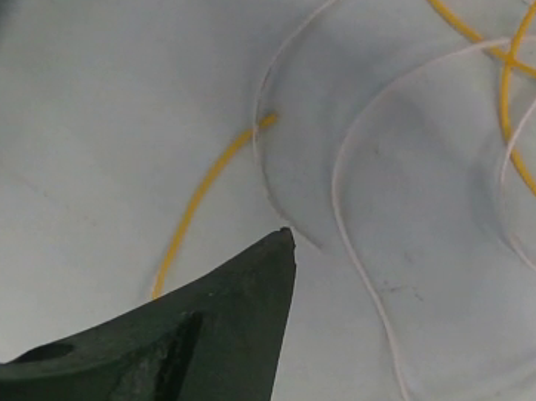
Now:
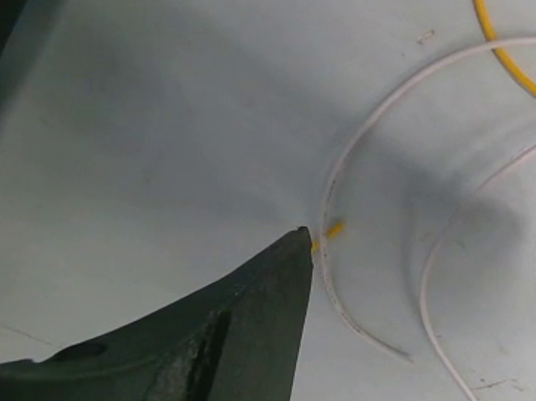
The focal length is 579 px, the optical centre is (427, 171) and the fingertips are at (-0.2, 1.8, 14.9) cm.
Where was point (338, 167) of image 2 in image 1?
[272, 63]
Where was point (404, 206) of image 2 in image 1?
[328, 107]
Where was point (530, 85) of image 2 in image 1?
[441, 6]
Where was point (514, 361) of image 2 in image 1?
[416, 269]
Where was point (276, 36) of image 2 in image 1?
out of view
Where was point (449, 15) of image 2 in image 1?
out of view
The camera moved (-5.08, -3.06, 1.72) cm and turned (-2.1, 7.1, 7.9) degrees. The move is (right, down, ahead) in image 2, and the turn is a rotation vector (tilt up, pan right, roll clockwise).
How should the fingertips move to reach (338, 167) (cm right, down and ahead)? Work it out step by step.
Same point in image 1: (272, 63)
Lens distortion: small
With the camera's turn undone = (272, 63) rotated by (2.1, -7.1, -7.9) degrees = (175, 64)
Parallax in x = 175 − 338 = -163 px
Pixels from centre = 175 − 427 = -252 px
Depth = (focal length × move right − pixels from centre × move ahead) / parallax = (579 × (-5.08) − (-252) × 1.72) / (-163) = (-2941.32 − (-433.44)) / (-163) = -2507.88 / (-163) = 15.4 cm
Right of the camera = (x − centre x) × depth / focal length = (338 − 427) × 15.4 / 579 = -2.4 cm
Down from the camera = (y − centre y) × depth / focal length = (167 − 171) × 15.4 / 579 = -0.1 cm
From the fingertips = (right, down, depth) − fingertips = (-2.4, -0.1, 15.4) − (-0.2, 1.8, 14.9) = (-2.2, -1.9, 0.5) cm
Is that point where the fingertips would close? no
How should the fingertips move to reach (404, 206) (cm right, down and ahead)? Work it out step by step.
Same point in image 1: (328, 107)
Lens distortion: small
With the camera's turn undone = (328, 107) rotated by (2.1, -7.1, -7.9) degrees = (242, 103)
Parallax in x = 242 − 404 = -162 px
Pixels from centre = 242 − 427 = -185 px
Depth = (focal length × move right − pixels from centre × move ahead) / parallax = (579 × (-5.08) − (-185) × 1.72) / (-162) = (-2941.32 − (-318.2)) / (-162) = -2623.12 / (-162) = 16.2 cm
Right of the camera = (x − centre x) × depth / focal length = (404 − 427) × 16.2 / 579 = -0.6 cm
Down from the camera = (y − centre y) × depth / focal length = (206 − 171) × 16.2 / 579 = 1.0 cm
From the fingertips = (right, down, depth) − fingertips = (-0.6, 1.0, 16.2) − (-0.2, 1.8, 14.9) = (-0.4, -0.8, 1.3) cm
Is that point where the fingertips would close? maybe
